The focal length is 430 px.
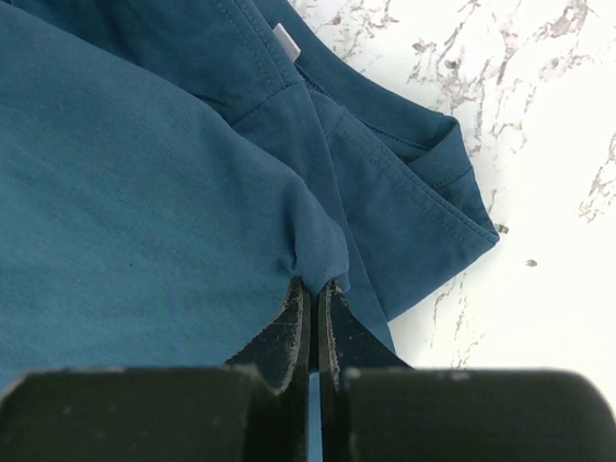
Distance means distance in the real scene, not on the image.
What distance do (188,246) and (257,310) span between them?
3.6 centimetres

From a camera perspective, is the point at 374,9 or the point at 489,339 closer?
the point at 374,9

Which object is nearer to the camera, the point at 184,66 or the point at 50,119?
the point at 50,119

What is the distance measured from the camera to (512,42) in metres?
0.193

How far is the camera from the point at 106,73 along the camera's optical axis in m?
0.131

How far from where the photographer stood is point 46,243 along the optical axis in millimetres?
149

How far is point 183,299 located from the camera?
16.1 cm

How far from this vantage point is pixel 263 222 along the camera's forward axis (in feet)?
0.470

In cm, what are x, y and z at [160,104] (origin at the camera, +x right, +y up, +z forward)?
(-4.6, 3.9, 13.4)

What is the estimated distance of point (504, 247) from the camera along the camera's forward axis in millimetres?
208

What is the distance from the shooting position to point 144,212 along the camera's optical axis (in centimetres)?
14.2

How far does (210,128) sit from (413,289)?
0.114 meters

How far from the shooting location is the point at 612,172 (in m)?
0.209

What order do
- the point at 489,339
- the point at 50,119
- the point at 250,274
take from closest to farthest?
1. the point at 50,119
2. the point at 250,274
3. the point at 489,339

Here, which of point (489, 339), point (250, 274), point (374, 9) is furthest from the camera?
point (489, 339)

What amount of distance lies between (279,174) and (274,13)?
8.0 cm

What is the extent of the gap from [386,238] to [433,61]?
0.082 metres

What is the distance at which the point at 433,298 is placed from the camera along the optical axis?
208mm

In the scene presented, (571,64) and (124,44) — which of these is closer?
(124,44)

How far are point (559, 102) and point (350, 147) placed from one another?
0.355ft

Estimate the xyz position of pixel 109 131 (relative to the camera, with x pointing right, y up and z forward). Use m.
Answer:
(-0.060, 0.030, 0.132)

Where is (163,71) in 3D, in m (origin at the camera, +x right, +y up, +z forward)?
(-0.056, 0.062, 0.166)

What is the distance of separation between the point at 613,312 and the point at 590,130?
0.321 ft
